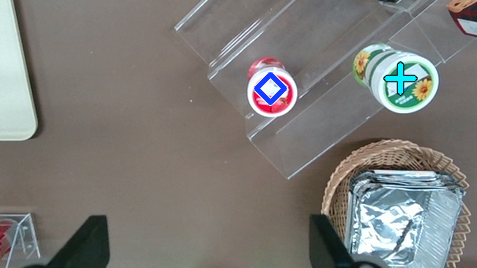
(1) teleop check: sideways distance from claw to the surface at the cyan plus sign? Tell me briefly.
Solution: 16.1 centimetres right.
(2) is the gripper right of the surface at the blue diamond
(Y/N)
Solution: N
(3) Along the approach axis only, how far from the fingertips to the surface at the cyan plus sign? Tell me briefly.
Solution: It's 16.2 centimetres.
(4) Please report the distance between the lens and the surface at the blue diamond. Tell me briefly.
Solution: I'd say 37.6 centimetres.
